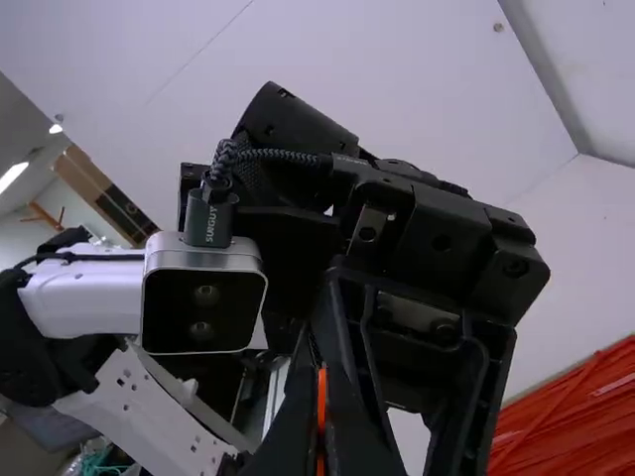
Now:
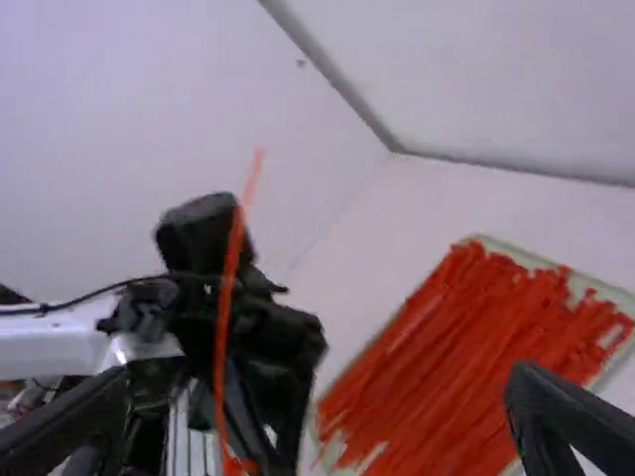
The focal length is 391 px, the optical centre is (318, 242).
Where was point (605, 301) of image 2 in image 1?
out of view
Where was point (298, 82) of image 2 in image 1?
[487, 53]
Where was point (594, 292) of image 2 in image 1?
out of view
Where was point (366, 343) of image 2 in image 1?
[524, 389]
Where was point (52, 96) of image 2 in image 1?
[224, 39]
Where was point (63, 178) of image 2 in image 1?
[218, 125]
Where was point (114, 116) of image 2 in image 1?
[279, 67]
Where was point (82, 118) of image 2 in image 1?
[248, 65]
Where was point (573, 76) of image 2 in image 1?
out of view
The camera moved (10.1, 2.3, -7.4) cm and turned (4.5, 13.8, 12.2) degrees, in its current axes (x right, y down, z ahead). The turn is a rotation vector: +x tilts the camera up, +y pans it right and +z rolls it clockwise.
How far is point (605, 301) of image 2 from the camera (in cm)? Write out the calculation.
Match in image 1: out of view, so can't triangulate
Depth ≈ 38.5 cm
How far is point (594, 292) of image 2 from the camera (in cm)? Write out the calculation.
Match in image 1: out of view, so can't triangulate
Depth ≈ 40.1 cm
